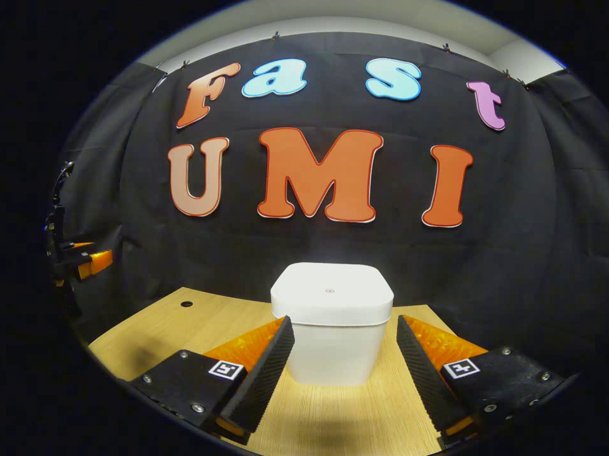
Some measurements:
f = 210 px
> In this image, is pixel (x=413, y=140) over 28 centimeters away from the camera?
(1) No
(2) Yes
2
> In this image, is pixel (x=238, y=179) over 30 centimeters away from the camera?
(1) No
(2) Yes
2
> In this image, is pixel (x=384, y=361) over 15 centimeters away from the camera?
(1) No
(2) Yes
2
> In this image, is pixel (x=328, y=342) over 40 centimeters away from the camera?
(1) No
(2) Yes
1
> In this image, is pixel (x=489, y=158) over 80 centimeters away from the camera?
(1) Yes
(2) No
2
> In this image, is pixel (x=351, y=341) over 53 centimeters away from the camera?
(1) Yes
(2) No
2
